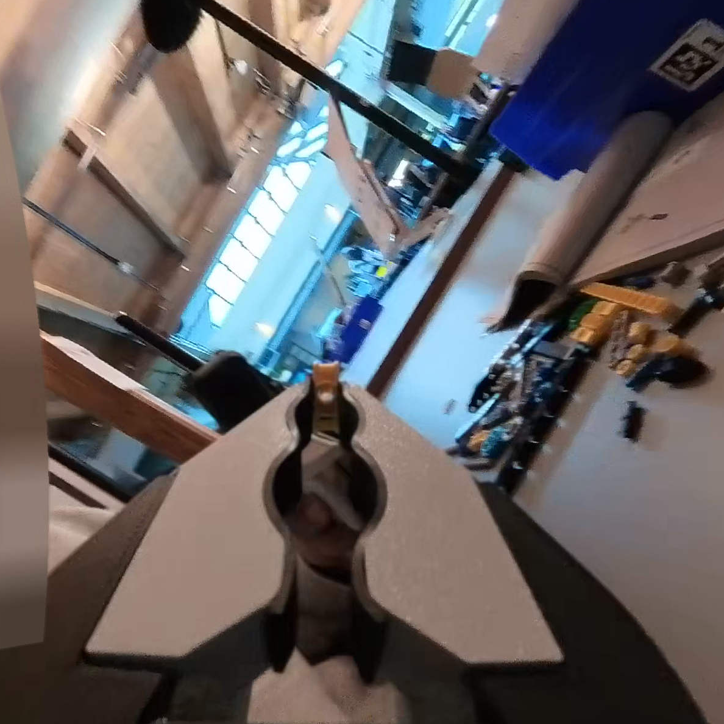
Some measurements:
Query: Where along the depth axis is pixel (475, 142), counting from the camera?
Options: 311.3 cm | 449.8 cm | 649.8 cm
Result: 311.3 cm
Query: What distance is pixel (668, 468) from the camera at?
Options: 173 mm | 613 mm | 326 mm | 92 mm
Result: 173 mm
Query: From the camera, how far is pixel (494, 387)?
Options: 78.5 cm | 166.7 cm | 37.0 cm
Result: 37.0 cm
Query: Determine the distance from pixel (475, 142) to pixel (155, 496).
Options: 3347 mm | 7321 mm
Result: 3347 mm
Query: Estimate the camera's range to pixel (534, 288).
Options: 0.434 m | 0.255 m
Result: 0.434 m
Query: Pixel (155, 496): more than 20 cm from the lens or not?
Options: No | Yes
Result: No
